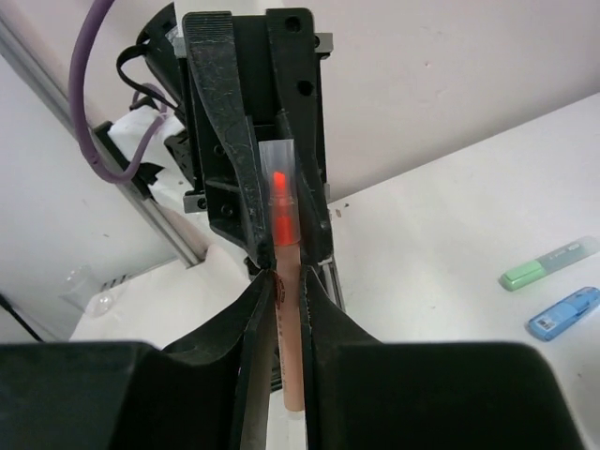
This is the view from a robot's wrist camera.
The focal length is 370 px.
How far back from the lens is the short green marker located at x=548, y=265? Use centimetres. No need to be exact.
44cm
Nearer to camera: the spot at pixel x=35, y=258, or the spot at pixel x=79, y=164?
The spot at pixel x=79, y=164
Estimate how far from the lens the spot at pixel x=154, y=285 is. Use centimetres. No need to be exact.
82cm
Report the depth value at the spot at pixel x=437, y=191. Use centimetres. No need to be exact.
65cm
